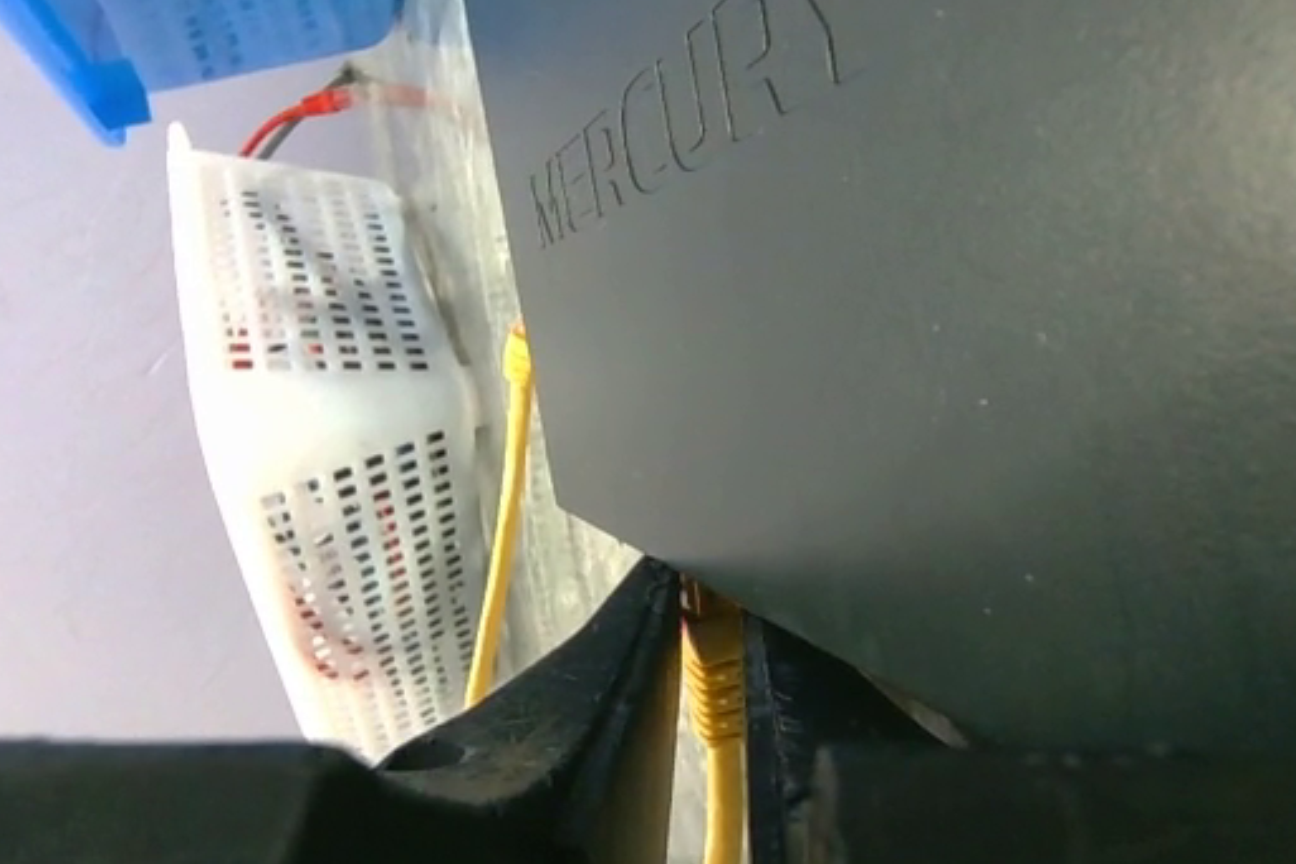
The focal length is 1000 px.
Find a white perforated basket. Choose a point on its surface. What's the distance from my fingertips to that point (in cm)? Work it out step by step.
Where the fingertips would meet: pixel (711, 573), depth ~ 14.9 cm
White perforated basket: pixel (332, 397), depth ~ 39.4 cm
Forward = object depth - fingertip depth = 39.4 - 14.9 = 24.5 cm
Right of the fingertips ~ -16.0 cm
Down from the fingertips ~ -3.9 cm
Straight-line distance = sqrt(forward**2 + right**2 + down**2) = sqrt(24.5**2 + (-16.0)**2 + (-3.9)**2) = 29.5 cm
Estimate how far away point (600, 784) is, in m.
0.064
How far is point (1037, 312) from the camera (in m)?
0.064
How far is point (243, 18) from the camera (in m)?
0.361
